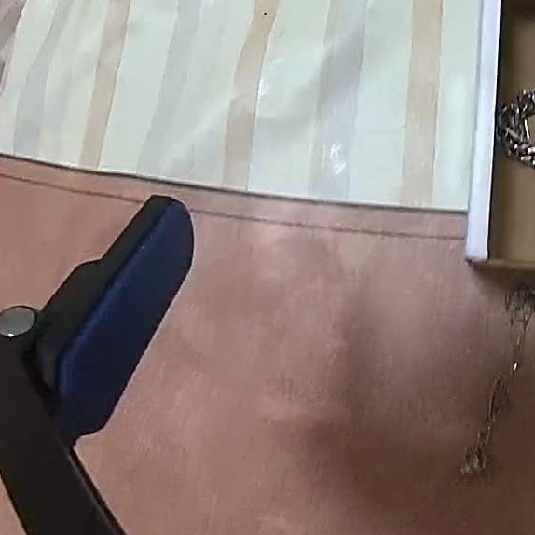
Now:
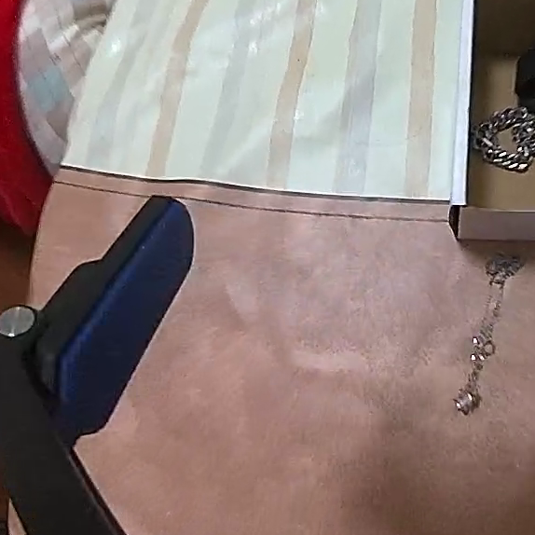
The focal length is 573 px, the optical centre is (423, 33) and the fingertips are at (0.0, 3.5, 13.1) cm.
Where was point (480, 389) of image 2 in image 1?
[493, 451]
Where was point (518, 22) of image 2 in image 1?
out of view
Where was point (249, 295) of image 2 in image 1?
[206, 325]
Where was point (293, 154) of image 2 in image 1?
[256, 140]
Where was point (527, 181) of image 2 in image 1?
out of view
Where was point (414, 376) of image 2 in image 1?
[411, 433]
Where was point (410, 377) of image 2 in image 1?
[406, 435]
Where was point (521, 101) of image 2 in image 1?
out of view
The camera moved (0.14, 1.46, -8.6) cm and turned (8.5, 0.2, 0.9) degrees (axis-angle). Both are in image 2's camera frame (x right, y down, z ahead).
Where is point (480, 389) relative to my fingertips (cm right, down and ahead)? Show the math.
Same point in image 1: (493, 451)
Lens distortion: too large to triangulate
Depth by eye ≈ 24.2 cm
Right of the camera ≈ 2.8 cm
Down from the camera ≈ 17.6 cm
From the fingertips = (right, down, depth) − fingertips = (2.8, 17.6, 24.2) − (0.0, 3.5, 13.1) = (2.8, 14.1, 11.1) cm
Would the fingertips close on that exact spot? no
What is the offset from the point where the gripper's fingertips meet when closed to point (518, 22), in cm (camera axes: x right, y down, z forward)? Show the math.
Same point in image 1: out of view, so can't triangulate
Depth by eye ≈ 31.3 cm
Right of the camera = (x − centre x) × depth / focal length = (518 − 423) × 31.3 / 573 = 5.2 cm
Down from the camera = (y − centre y) × depth / focal length = (22 − 33) × 31.3 / 573 = -0.6 cm
From the fingertips = (right, down, depth) − fingertips = (5.2, -0.6, 31.3) − (0.0, 3.5, 13.1) = (5.2, -4.1, 18.2) cm
Would the fingertips close on that exact spot? no
